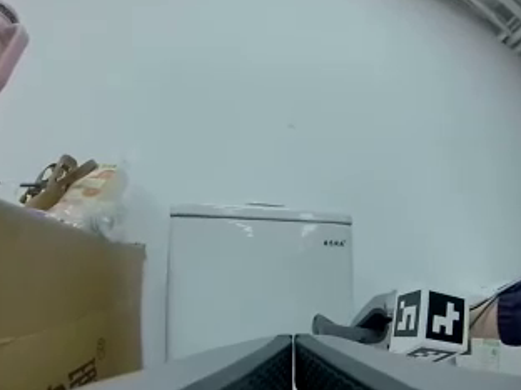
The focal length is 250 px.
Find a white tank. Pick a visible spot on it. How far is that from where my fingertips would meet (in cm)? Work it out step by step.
Where the fingertips would meet: pixel (310, 332), depth ≈ 11.0 cm
White tank: pixel (256, 279), depth ≈ 43.2 cm
Forward = object depth − fingertip depth = 43.2 − 11.0 = 32.2 cm
Right of the fingertips ≈ -7.3 cm
Down from the fingertips ≈ 5.6 cm
Distance = √(forward² + right² + down²) = √(32.2² + (-7.3)² + 5.6²) = 33.5 cm
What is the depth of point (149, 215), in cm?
59.4
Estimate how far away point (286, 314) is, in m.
0.432
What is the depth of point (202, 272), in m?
0.412
